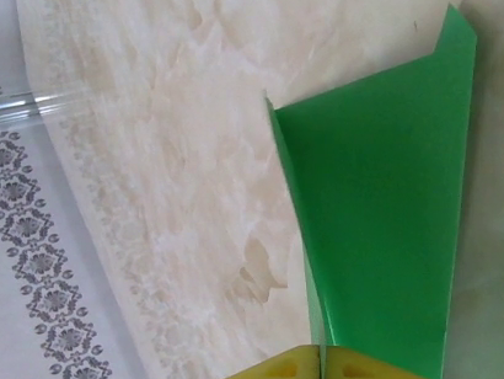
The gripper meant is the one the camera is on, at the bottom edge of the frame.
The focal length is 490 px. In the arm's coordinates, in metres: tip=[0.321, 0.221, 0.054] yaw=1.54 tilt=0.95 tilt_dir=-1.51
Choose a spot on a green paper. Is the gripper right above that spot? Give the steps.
Green paper: at (373, 147)
Going straight down, the gripper lands at: (466, 282)
Offset right in the picture ≈ -0.026 m
Offset up in the picture ≈ 0.028 m
Picture right, in the arm's axes = (cos(yaw), sin(yaw)) = (cos(1.54), sin(1.54)) = (0.031, 1.000)
Picture up, in the arm's axes = (-sin(yaw), cos(yaw)) = (-1.000, 0.031)
Move = offset right · picture right + offset up · picture up = -0.026 · (0.031, 1.000) + 0.028 · (-1.000, 0.031) = (-0.029, -0.025) m
Target = tip + move = (0.321, 0.221) + (-0.029, -0.025) = (0.292, 0.196) m
Distance to move = √((-0.029)² + (-0.025)²) = 0.038 m
Lined up (within 0.02 m)? 0.038 ≥ 0.02, so no
